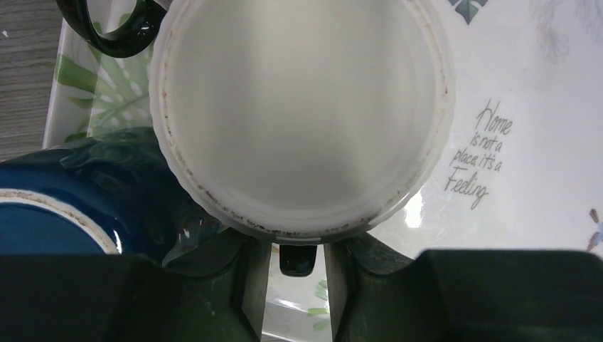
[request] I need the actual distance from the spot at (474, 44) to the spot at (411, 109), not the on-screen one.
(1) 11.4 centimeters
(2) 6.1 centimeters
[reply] 1
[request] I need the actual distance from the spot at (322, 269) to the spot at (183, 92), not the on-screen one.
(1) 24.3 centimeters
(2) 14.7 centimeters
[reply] 2
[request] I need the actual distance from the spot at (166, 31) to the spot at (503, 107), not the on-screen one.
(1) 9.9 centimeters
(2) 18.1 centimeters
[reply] 2
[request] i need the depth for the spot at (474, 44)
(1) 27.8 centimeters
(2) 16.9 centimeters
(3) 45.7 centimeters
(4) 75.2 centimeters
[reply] 2
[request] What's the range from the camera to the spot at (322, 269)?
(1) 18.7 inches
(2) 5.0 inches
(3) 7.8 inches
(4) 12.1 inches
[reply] 3
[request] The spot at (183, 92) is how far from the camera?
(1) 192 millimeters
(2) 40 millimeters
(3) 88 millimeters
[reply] 3
